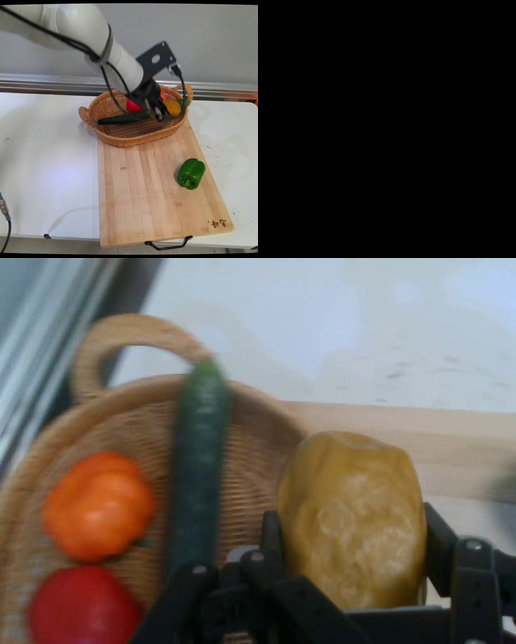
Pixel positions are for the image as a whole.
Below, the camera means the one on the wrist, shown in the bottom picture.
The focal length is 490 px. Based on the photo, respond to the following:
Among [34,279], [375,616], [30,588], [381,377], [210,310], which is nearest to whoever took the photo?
[375,616]

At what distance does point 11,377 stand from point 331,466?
52.5 cm

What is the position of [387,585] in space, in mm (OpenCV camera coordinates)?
(39, 41, 146)

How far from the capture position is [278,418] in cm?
33.4

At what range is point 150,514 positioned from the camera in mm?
360

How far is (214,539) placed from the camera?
0.321 m

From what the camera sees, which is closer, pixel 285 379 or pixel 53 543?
pixel 53 543

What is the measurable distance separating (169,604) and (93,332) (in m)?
0.264

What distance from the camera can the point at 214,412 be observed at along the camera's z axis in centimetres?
31.1

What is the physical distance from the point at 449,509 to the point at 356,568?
0.228 m

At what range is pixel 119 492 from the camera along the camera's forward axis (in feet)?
1.109

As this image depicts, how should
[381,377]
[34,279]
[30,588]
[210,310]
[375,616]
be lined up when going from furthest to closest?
1. [34,279]
2. [210,310]
3. [381,377]
4. [30,588]
5. [375,616]

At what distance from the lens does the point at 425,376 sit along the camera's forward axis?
39.5 cm

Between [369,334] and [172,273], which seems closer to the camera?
[369,334]

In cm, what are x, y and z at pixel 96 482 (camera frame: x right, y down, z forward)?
(-11.2, 2.2, 33.9)

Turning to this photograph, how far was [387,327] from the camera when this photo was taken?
421 millimetres

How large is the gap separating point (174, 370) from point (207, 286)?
9.7 centimetres

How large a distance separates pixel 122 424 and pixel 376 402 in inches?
7.96

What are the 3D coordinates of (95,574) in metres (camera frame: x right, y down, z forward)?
(-0.109, 0.084, 0.330)

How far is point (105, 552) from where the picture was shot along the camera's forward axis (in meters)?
0.342

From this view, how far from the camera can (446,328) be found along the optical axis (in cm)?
40.9

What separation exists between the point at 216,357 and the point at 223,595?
348mm

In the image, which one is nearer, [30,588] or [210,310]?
[30,588]
